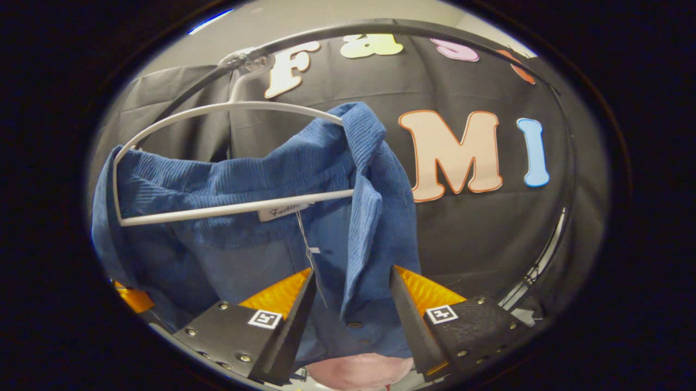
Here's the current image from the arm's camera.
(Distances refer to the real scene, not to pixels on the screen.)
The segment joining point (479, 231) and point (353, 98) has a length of sixty-six centimetres.
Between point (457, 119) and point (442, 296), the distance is fifty-four centimetres.
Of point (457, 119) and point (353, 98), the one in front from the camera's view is point (457, 119).
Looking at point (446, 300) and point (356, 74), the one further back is point (356, 74).
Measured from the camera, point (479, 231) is forty-seven centimetres away.
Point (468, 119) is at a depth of thirty-eight centimetres.
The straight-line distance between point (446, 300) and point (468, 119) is fifty-five centimetres.
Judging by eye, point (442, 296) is eight centimetres from the camera.
